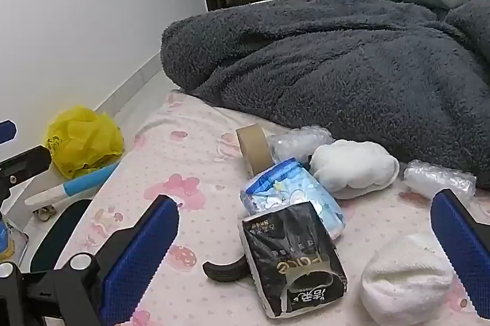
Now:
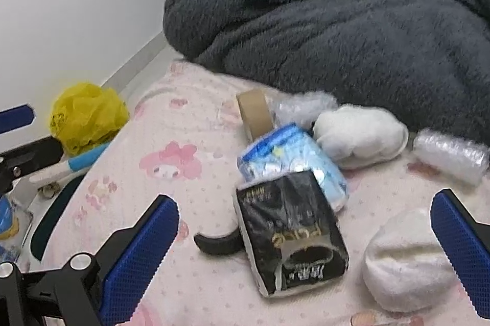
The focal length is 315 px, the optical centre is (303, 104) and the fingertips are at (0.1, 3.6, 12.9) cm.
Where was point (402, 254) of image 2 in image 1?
[395, 276]
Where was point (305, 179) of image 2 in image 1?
[305, 211]
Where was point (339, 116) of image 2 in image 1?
[334, 150]
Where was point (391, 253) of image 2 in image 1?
[385, 276]
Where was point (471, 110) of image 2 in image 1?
[458, 141]
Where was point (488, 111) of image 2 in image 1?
[474, 142]
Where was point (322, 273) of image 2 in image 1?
[323, 296]
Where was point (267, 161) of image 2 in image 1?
[269, 194]
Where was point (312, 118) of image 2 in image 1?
[309, 152]
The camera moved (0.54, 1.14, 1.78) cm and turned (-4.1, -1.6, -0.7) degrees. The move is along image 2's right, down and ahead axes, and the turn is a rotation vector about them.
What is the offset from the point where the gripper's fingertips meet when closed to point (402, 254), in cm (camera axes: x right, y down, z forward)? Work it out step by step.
In image 1: (395, 276)
Lens distortion: too large to triangulate
Depth ≈ 14.1 cm
Right of the camera ≈ 5.0 cm
Down from the camera ≈ 7.6 cm
Offset = (right, down, depth) - fingertips = (5.0, 7.6, 14.1) - (0.1, 3.6, 12.9) = (4.9, 4.0, 1.2) cm
Would the fingertips close on that exact spot? no
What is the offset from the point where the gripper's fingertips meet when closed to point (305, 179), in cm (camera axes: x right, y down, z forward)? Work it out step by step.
In image 1: (305, 211)
Lens distortion: small
With the camera's turn undone = (305, 211) rotated by (4.1, 1.6, 0.7) degrees = (313, 187)
Disparity in x = 313 - 305 = 8 px, too small to triangulate
Depth ≈ 19.6 cm
Right of the camera = (x - centre x) × depth / focal length = (305 - 303) × 19.6 / 315 = 0.1 cm
Down from the camera = (y - centre y) × depth / focal length = (179 - 104) × 19.6 / 315 = 4.7 cm
Offset = (right, down, depth) - fingertips = (0.1, 4.7, 19.6) - (0.1, 3.6, 12.9) = (0.0, 1.1, 6.7) cm
Would the fingertips close on that exact spot? no
